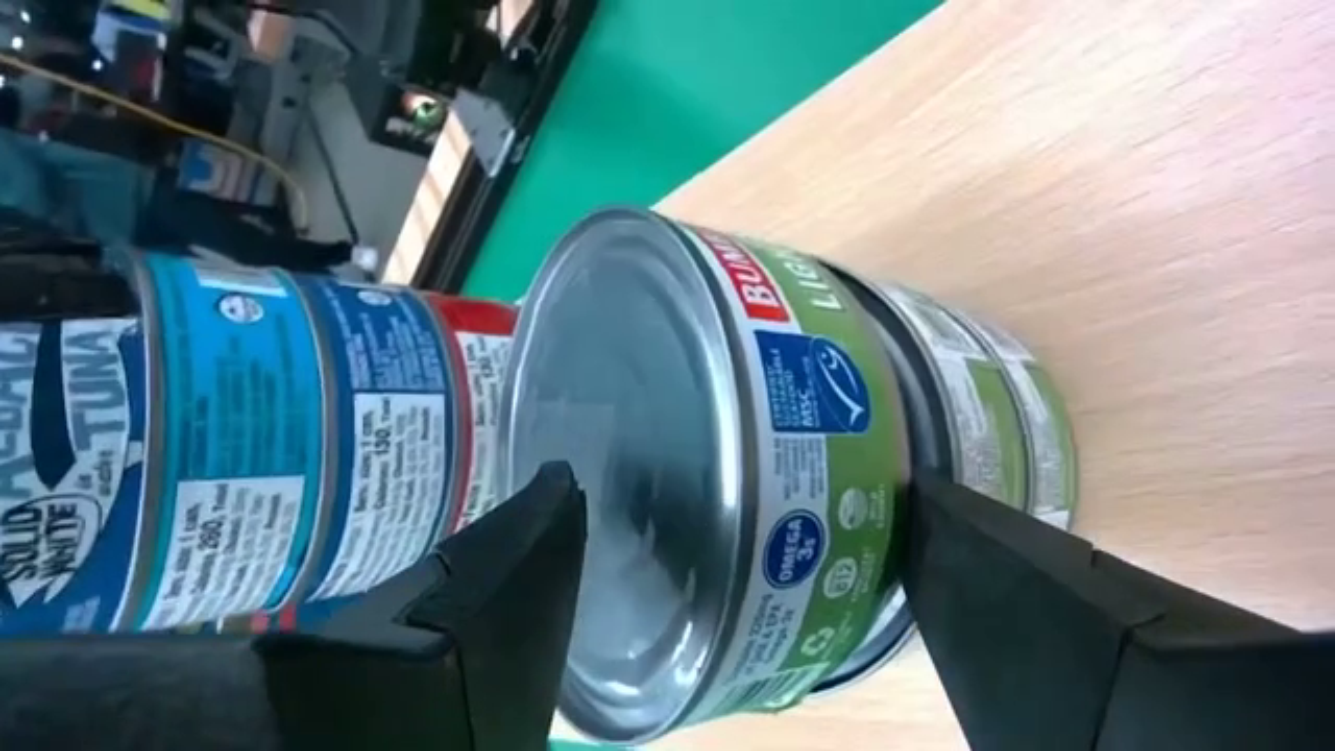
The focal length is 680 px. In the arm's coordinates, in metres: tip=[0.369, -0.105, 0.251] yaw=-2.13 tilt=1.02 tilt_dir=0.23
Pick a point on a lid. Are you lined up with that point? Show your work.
Lid: pixel (622, 386)
Going straight down, the gripper lands at: (736, 499)
Error right in the picture ~ -0.007 m
Error up in the picture ~ 0.017 m
Picture right, in the arm's axes = (cos(yaw), sin(yaw)) = (cos(-2.13), sin(-2.13)) = (-0.531, -0.848)
Picture up, in the arm's axes = (-sin(yaw), cos(yaw)) = (0.848, -0.531)
Move = error right * picture right + error up * picture up = -0.007 * (-0.531, -0.848) + 0.017 * (0.848, -0.531) = (0.018, -0.003) m
Goal = tip + move = (0.369, -0.105) + (0.018, -0.003) = (0.387, -0.108) m
Length of the move = sqrt(0.018**2 + (-0.003)**2) = 0.018 m
Lined up (within 0.02 m)? 0.018 < 0.02, so yes
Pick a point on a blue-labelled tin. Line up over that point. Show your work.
Blue-labelled tin: pixel (71, 361)
Going straight down, the gripper lands at: (736, 499)
Error right in the picture ~ -0.071 m
Error up in the picture ~ 0.023 m
Picture right, in the arm's axes = (cos(yaw), sin(yaw)) = (cos(-2.13), sin(-2.13)) = (-0.531, -0.848)
Picture up, in the arm's axes = (-sin(yaw), cos(yaw)) = (0.848, -0.531)
Move = error right * picture right + error up * picture up = -0.071 * (-0.531, -0.848) + 0.023 * (0.848, -0.531) = (0.057, 0.048) m
Goal = tip + move = (0.369, -0.105) + (0.057, 0.048) = (0.426, -0.057) m
Length of the move = sqrt(0.057**2 + 0.048**2) = 0.075 m
Lined up already (within 0.02 m)? 0.075 >= 0.02, so no
